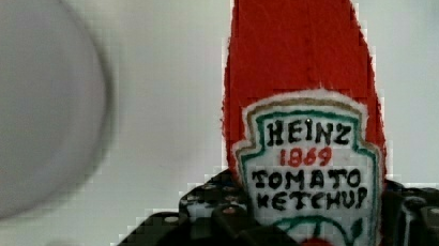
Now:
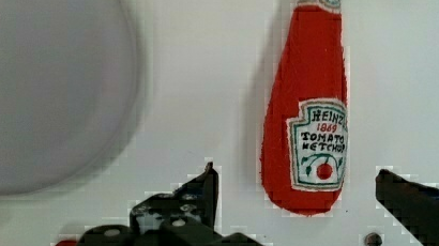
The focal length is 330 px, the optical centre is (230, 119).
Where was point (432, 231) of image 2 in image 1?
on the gripper
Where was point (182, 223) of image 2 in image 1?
on the gripper
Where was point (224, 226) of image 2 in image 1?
hidden
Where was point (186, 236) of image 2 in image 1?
on the gripper
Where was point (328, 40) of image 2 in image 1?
moved
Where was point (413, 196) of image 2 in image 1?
on the gripper
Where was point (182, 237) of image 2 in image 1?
on the gripper
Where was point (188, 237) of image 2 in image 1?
on the gripper
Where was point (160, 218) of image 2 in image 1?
on the gripper
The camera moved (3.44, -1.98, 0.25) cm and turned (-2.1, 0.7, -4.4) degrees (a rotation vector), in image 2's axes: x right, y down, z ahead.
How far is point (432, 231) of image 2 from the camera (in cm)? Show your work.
Same point in image 1: it moves with the camera, so can't triangulate
Depth by eye ≈ 12.4 cm
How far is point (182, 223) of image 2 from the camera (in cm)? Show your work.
Same point in image 1: it moves with the camera, so can't triangulate
Depth by eye ≈ 10.1 cm
